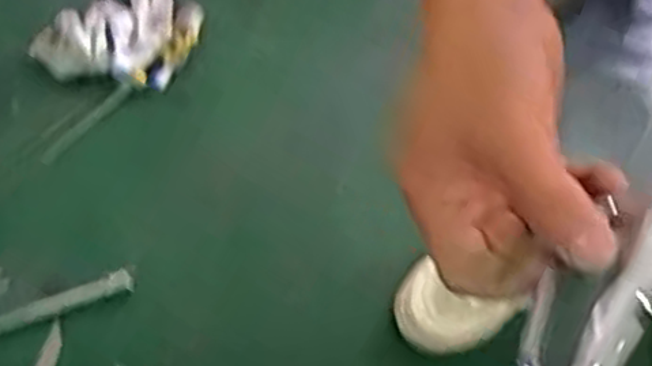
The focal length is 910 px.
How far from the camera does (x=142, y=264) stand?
1.014m

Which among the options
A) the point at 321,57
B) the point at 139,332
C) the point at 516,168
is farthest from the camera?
the point at 321,57

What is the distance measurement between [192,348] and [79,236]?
18.2cm

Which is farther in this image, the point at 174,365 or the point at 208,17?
the point at 208,17

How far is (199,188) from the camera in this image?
1.039 meters

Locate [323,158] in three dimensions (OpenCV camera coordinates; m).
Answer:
(-0.003, -0.030, 1.104)

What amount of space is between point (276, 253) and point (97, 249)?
0.671ft

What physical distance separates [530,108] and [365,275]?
0.741m

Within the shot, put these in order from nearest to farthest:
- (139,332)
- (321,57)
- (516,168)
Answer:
(516,168) < (139,332) < (321,57)

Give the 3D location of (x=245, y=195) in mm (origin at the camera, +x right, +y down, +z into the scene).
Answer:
(-94, 14, 1062)

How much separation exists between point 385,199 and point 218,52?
0.924 feet

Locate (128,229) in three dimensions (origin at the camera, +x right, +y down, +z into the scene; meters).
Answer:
(-0.222, 0.052, 1.023)

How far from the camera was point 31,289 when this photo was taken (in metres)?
1.014

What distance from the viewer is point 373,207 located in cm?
110.9

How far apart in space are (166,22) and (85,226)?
0.311 metres

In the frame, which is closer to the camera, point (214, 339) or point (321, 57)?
point (214, 339)

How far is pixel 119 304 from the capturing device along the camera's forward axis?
100.9 cm

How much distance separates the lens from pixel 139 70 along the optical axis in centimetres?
117.1

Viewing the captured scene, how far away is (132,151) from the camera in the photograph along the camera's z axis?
1084 mm

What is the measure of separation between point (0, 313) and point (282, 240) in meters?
0.324

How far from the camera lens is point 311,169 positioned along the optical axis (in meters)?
1.096

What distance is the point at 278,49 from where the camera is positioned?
1127mm

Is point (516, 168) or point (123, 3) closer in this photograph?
point (516, 168)
